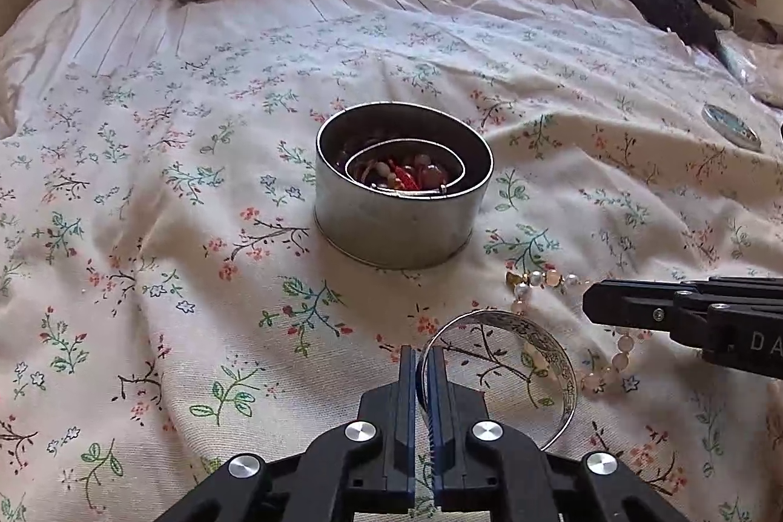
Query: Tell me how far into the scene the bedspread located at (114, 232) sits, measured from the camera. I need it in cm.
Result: 19.8 centimeters
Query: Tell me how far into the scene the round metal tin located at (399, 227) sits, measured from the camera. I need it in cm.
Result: 17.8 centimeters
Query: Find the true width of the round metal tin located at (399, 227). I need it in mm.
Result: 86 millimeters
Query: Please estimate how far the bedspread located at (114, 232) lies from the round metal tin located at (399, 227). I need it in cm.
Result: 20.4 centimeters
